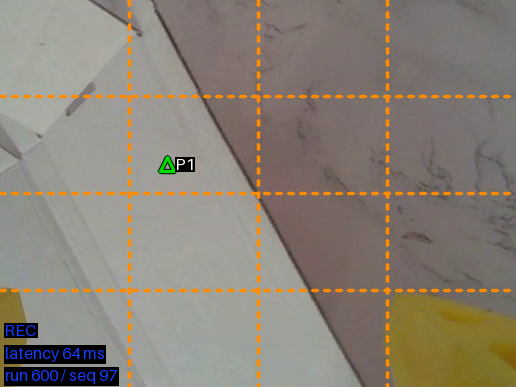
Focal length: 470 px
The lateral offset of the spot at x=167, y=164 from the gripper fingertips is 1.6 cm left.
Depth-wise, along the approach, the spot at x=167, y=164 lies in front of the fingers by 9.5 cm.
